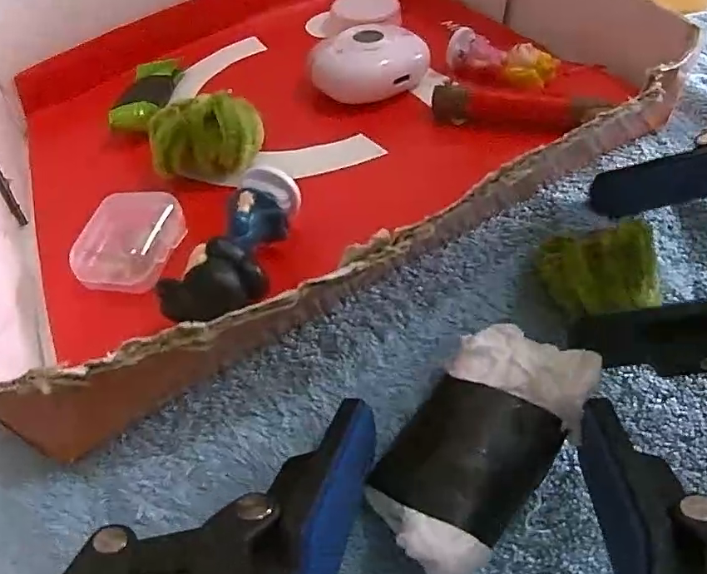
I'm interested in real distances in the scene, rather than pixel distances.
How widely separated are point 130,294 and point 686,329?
0.158 m

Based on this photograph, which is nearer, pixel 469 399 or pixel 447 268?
pixel 469 399

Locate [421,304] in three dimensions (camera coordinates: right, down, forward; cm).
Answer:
(2.0, 0.5, 14.9)

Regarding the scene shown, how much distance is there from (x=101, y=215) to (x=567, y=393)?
14.8 centimetres

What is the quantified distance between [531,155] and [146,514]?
0.132 m

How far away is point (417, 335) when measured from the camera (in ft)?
0.469

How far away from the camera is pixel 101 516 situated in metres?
0.115

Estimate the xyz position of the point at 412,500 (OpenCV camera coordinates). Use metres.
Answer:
(0.010, 0.043, 0.096)

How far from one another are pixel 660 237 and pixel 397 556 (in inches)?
5.44

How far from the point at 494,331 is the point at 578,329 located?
2.4 centimetres

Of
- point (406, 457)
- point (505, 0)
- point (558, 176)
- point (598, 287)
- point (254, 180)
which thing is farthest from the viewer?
point (505, 0)

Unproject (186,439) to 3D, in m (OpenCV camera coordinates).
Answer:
(-0.046, 0.040, 0.128)

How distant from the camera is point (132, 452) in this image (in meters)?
0.126

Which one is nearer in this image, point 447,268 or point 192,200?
point 447,268

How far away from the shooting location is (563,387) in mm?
108

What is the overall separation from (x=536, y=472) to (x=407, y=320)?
0.196ft

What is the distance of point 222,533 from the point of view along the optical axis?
7.4 cm

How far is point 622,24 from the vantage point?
0.625 ft

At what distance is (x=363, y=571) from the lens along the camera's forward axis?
0.348 feet

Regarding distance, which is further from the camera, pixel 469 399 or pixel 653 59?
pixel 653 59

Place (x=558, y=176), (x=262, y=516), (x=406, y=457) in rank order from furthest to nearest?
(x=558, y=176), (x=406, y=457), (x=262, y=516)

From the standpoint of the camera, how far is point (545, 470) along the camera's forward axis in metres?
0.103

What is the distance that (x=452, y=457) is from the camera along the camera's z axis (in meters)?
0.098
